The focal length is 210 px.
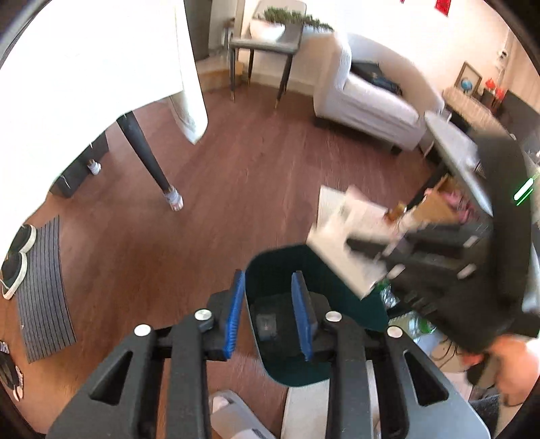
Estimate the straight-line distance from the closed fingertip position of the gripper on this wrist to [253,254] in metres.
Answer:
0.506

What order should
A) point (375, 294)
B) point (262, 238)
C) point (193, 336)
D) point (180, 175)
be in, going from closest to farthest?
point (193, 336)
point (375, 294)
point (262, 238)
point (180, 175)

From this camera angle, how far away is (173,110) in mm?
396

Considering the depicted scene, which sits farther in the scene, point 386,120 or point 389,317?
point 386,120

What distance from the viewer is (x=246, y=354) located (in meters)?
0.466

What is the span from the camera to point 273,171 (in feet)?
2.781

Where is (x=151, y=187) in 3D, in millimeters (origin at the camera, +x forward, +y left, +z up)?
(711, 457, 140)

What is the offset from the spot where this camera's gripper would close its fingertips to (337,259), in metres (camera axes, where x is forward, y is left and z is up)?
(0.041, -0.061, 0.004)

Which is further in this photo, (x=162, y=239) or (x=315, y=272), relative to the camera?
(x=162, y=239)

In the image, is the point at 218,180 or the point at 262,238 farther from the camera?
the point at 218,180

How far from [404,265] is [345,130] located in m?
1.306

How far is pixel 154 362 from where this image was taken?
0.053 metres

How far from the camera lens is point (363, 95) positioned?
830 mm

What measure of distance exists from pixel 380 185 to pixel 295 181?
0.469m

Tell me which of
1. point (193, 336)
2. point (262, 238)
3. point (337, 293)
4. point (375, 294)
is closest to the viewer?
point (193, 336)

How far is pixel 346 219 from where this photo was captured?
173 millimetres

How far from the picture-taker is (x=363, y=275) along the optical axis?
0.503ft

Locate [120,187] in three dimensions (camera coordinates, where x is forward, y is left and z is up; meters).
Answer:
(0.689, 0.610, 0.147)

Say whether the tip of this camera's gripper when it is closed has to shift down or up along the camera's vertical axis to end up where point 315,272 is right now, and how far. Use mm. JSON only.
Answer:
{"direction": "down", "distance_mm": 77}

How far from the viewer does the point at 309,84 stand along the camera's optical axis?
4.474 ft

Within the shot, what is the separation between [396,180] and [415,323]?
923 millimetres

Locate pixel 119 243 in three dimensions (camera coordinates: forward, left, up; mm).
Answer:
(566, 499, -68)

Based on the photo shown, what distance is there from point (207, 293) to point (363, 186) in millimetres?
800

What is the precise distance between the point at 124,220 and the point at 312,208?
2.294 feet

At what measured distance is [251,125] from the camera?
3.389ft

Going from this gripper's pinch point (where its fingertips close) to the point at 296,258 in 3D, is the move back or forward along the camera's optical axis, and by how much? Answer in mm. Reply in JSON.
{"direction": "forward", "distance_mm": 253}

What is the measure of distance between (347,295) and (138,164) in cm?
93.5
